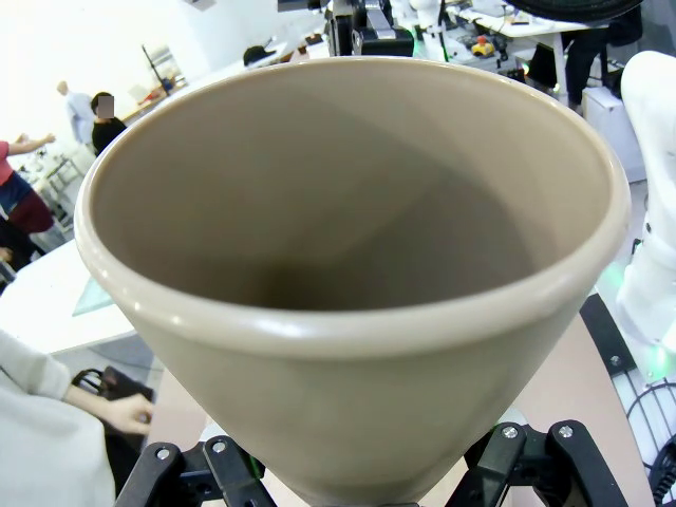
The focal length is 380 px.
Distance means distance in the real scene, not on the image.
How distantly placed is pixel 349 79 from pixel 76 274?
4.037 ft

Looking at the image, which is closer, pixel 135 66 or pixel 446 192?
pixel 446 192

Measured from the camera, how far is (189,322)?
47mm

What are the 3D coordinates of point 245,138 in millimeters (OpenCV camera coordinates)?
(-26, -34, 103)

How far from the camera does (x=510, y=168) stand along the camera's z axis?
3.57 inches

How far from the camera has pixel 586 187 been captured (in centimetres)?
6.6

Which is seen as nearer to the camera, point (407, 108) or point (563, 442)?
point (563, 442)

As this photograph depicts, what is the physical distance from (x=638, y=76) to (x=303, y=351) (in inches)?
21.05

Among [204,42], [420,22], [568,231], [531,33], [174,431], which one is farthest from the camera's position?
[204,42]

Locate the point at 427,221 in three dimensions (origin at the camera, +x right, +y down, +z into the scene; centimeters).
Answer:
(2.8, -1.2, 11.7)

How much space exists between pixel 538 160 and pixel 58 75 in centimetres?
507.0

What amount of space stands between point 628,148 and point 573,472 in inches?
79.40

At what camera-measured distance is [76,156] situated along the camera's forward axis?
4502 millimetres

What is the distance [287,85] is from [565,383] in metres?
0.40

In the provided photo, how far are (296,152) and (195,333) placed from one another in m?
0.08

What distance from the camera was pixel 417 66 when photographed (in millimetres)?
96

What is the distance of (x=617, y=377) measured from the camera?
1.426 feet

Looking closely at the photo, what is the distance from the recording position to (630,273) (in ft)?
1.56

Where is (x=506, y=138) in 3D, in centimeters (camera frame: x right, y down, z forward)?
(4.3, -3.1, 8.9)

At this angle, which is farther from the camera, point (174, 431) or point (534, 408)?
point (174, 431)

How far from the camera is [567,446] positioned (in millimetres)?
80

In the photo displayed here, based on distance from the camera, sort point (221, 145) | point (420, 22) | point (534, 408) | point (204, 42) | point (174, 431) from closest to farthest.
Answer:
point (221, 145), point (534, 408), point (174, 431), point (420, 22), point (204, 42)

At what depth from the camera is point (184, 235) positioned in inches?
3.75
